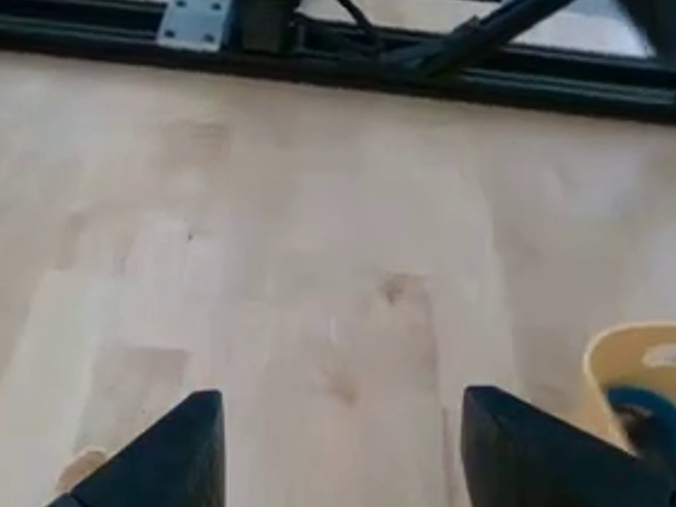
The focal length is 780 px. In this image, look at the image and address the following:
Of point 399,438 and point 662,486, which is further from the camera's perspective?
point 399,438

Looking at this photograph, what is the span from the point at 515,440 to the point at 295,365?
13.75 inches

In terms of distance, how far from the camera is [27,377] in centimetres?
39.8

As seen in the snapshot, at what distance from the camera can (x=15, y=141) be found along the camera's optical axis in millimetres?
535

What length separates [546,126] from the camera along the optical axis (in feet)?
2.107

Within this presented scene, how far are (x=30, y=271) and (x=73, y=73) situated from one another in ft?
0.715

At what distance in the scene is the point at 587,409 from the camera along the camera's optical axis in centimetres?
35.7

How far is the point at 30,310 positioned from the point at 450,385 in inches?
9.46

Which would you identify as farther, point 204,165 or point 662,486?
point 204,165

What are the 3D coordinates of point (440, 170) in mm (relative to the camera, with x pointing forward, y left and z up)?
(580, -73, 60)

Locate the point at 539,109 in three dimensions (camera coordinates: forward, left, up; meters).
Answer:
(0.655, -0.161, 0.116)

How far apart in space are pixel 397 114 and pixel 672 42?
390 millimetres

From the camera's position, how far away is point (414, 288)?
1.604ft

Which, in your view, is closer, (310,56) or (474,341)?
(474,341)

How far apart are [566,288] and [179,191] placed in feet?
0.847

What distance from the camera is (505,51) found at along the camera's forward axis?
0.675 m

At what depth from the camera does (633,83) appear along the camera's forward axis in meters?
0.682

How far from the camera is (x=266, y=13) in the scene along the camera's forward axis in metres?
0.613

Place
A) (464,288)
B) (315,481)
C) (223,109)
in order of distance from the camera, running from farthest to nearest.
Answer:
1. (223,109)
2. (464,288)
3. (315,481)

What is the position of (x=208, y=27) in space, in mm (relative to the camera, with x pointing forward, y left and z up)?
(634, 106, 183)

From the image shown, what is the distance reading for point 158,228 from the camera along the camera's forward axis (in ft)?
1.622

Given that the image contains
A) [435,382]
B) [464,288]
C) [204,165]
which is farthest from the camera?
[204,165]

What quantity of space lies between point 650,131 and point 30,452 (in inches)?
20.92
